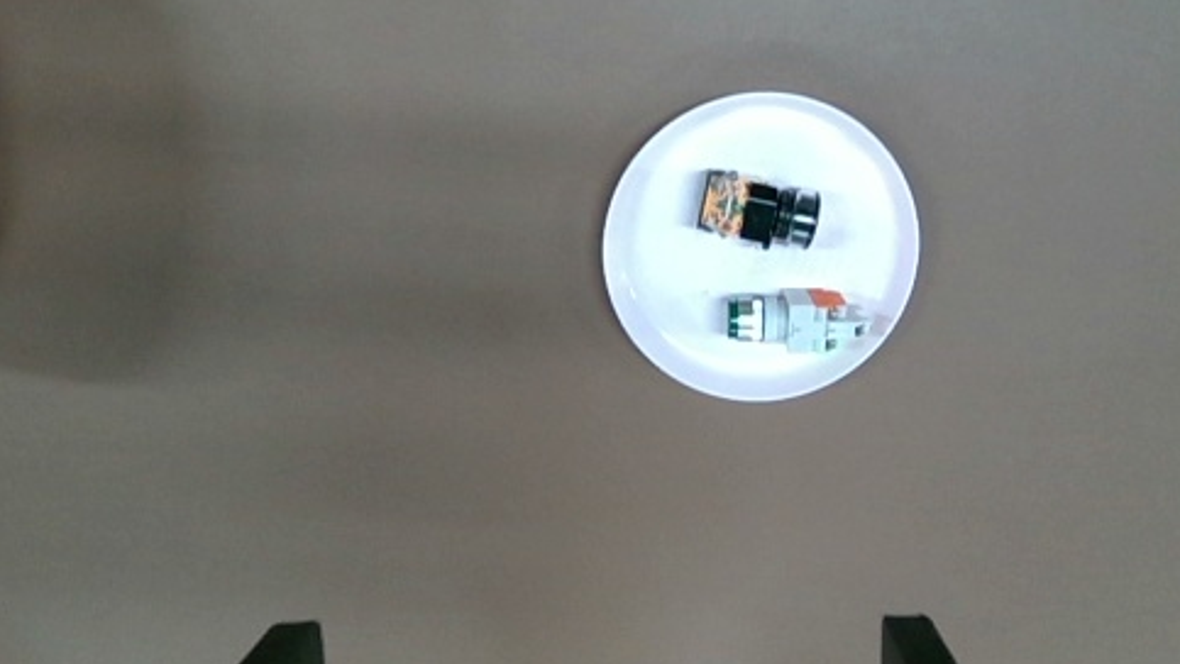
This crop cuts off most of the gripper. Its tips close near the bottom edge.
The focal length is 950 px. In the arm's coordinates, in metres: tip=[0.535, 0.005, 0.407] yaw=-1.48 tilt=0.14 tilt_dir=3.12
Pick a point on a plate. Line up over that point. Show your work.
Plate: at (673, 274)
Going straight down, the gripper lands at: (650, 217)
Gap right in the image ≈ 0.013 m
Gap up in the image ≈ -0.035 m
Image right, in the arm's axes = (cos(yaw), sin(yaw)) = (cos(-1.48), sin(-1.48)) = (0.091, -0.996)
Image up, in the arm's axes = (-sin(yaw), cos(yaw)) = (0.996, 0.091)
Move = gap right * image right + gap up * image up = 0.013 * (0.091, -0.996) + (-0.035) * (0.996, 0.091) = (-0.034, -0.016) m
Target = tip + move = (0.535, 0.005) + (-0.034, -0.016) = (0.501, -0.011) m
Distance to move = sqrt((-0.034)^2 + (-0.016)^2) = 0.038 m
Already lined up (within 0.02 m)? 0.038 >= 0.02, so no
